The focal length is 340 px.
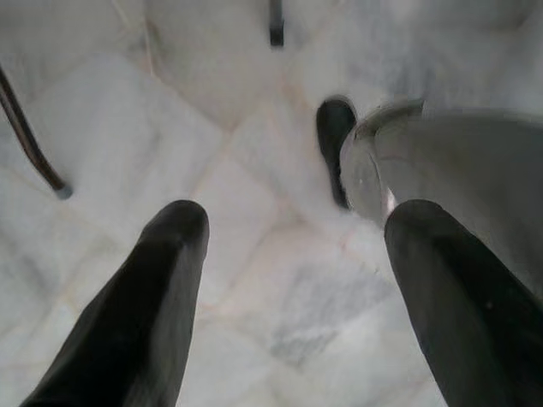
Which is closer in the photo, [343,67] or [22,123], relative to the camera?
[22,123]

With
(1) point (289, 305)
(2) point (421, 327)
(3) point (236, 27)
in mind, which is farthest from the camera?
(1) point (289, 305)

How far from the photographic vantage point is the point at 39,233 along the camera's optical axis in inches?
24.34

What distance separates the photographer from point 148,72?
568 mm

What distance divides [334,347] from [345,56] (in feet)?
1.689

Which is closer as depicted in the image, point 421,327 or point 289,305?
point 421,327

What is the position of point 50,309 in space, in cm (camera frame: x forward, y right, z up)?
(64.4, -41.8, -20.2)

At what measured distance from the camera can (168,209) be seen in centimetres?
9.8

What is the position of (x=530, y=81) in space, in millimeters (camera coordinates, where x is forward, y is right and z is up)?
(558, 425, 200)

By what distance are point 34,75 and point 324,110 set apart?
488 mm

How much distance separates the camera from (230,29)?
554 mm

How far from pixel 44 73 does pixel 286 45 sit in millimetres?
405

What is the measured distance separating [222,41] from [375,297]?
20.24 inches

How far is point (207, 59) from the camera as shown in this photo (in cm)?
56.3

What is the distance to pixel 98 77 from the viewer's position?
0.571 meters

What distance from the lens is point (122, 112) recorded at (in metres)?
0.580

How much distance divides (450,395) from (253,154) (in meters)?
0.532

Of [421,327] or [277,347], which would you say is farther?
[277,347]

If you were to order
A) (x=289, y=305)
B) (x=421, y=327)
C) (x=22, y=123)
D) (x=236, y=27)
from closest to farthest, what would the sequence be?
1. (x=421, y=327)
2. (x=22, y=123)
3. (x=236, y=27)
4. (x=289, y=305)

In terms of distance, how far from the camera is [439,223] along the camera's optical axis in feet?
0.274

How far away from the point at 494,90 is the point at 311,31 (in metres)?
0.317

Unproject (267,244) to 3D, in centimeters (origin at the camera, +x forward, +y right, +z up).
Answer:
(61.0, -0.5, -7.3)

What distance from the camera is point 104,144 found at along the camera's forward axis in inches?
23.20
